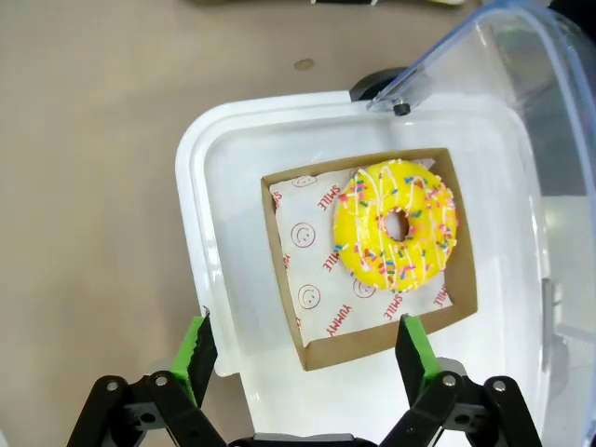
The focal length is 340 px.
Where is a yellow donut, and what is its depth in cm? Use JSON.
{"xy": [396, 185], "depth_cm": 21.9}
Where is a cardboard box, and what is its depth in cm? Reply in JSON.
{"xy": [330, 351], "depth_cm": 22.8}
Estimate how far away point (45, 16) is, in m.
0.21
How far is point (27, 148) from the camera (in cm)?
21.0
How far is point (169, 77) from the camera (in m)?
0.23
